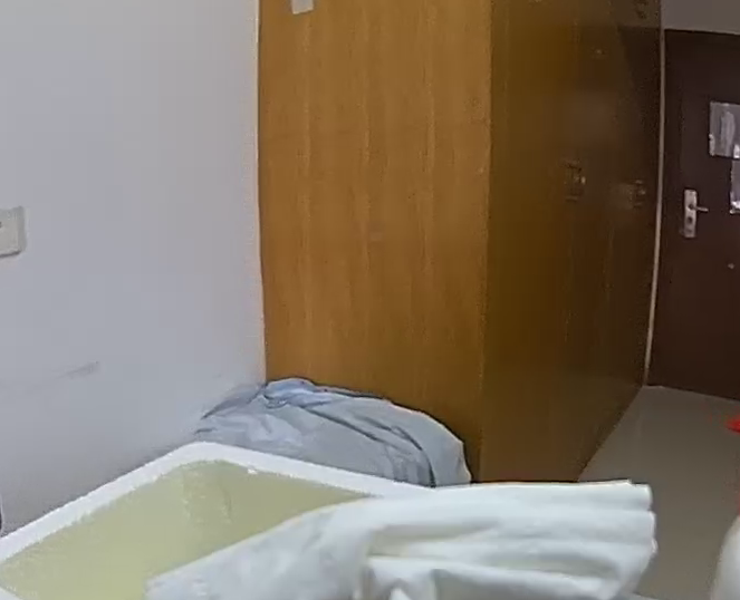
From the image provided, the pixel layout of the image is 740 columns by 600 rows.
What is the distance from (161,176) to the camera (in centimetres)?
139.4

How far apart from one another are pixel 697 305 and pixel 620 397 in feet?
2.999

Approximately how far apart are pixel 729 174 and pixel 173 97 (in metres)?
3.006

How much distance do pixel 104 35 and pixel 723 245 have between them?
3223 mm

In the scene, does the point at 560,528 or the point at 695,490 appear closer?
the point at 560,528

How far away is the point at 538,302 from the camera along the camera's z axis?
5.745 ft

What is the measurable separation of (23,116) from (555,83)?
128.0 centimetres

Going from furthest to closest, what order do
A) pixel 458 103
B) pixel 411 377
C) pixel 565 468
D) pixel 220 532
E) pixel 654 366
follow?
pixel 654 366 > pixel 565 468 > pixel 411 377 > pixel 458 103 > pixel 220 532

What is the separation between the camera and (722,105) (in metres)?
3.274

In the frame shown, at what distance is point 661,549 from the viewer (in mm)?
1874

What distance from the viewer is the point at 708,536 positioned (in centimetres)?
193.2

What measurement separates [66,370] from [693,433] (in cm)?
268.7

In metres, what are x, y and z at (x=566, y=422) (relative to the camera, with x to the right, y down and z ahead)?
(0.641, 0.385, 2.145)

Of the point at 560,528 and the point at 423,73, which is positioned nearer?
the point at 560,528

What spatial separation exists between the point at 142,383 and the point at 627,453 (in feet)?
6.754

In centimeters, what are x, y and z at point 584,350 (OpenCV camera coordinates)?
(73.0, 15.6, 226.6)

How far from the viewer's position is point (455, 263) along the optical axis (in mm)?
1439

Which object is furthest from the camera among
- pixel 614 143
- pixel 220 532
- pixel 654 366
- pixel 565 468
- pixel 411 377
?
pixel 654 366

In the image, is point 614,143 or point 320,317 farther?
point 614,143

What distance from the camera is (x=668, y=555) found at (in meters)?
1.839

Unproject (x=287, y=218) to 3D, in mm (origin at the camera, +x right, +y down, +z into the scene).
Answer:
(-197, -202, 1643)

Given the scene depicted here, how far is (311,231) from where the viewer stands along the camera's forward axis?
5.297ft

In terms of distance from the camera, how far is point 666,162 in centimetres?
348.1
